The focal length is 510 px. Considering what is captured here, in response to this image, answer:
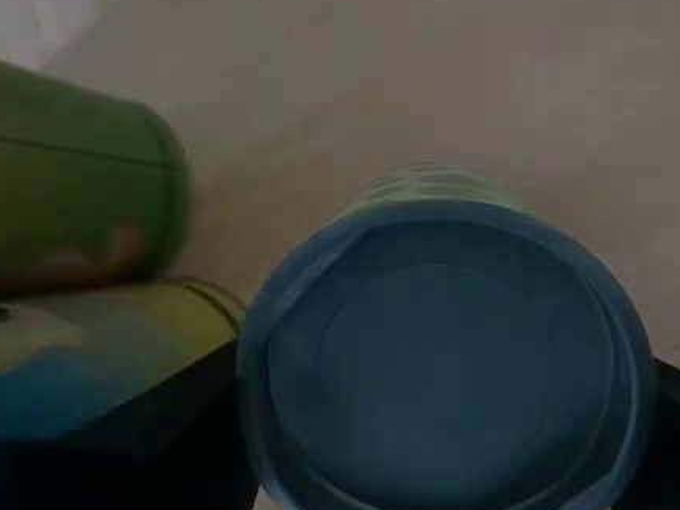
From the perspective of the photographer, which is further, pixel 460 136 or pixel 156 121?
pixel 156 121

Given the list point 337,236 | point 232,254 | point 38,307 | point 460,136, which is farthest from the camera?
point 232,254

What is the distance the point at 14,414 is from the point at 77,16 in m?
0.16

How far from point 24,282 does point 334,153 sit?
0.290 feet

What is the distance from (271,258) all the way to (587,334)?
0.11m

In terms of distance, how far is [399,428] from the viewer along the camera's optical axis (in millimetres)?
85

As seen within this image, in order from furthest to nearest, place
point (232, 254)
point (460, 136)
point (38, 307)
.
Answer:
point (232, 254) > point (460, 136) > point (38, 307)

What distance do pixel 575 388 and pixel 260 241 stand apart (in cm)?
11.4

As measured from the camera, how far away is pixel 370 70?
15.3cm

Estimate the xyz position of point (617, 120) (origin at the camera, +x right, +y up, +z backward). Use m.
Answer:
(0.073, 0.035, -0.127)

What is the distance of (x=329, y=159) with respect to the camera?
159mm

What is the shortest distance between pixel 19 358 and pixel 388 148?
104 millimetres

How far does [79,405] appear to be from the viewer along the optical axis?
106mm

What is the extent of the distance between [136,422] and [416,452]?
45 mm

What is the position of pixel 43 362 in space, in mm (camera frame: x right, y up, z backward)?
(-58, -21, -106)

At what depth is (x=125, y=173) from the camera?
0.15 metres

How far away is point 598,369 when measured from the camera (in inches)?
2.98

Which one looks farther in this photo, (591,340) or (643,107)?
(643,107)

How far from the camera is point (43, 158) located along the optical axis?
13.0cm

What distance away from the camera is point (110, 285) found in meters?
0.16

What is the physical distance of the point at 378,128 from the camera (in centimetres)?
15.3

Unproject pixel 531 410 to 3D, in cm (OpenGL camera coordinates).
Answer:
(3.1, -2.5, -8.0)

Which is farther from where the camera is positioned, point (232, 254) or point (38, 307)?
point (232, 254)
